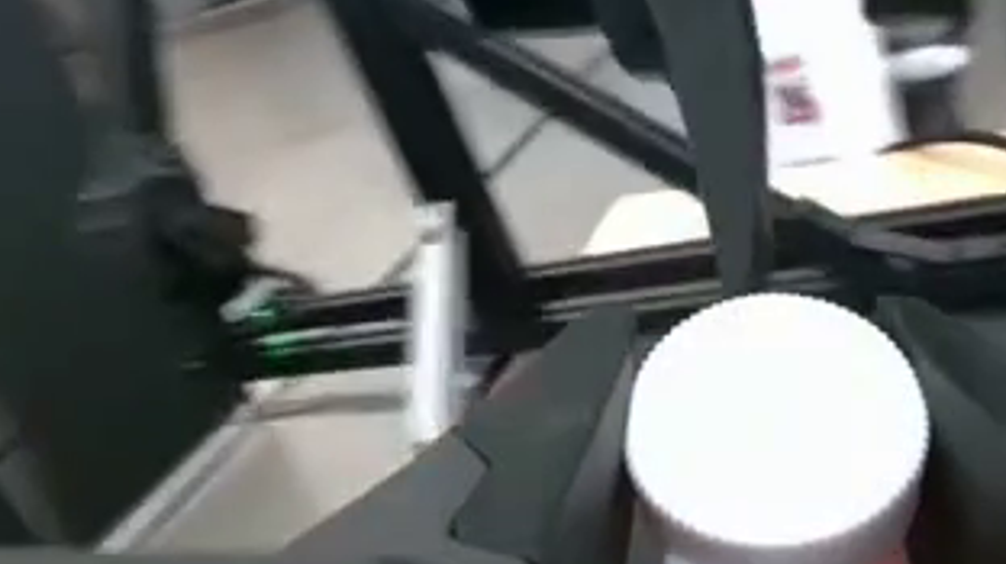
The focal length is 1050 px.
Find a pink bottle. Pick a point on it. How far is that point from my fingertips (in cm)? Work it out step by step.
Where the fingertips would meet: pixel (750, 339), depth ≈ 10.9 cm
Pink bottle: pixel (778, 443), depth ≈ 8.7 cm
Ahead = object depth - fingertip depth = 8.7 - 10.9 = -2.2 cm
Right of the fingertips ≈ 0.0 cm
Down from the fingertips ≈ 0.5 cm
Total distance = √(ahead² + right² + down²) = √((-2.2)² + 0.0² + 0.5²) = 2.3 cm
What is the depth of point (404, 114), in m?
0.57
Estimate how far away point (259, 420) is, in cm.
246.5
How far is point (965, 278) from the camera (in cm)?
51.0
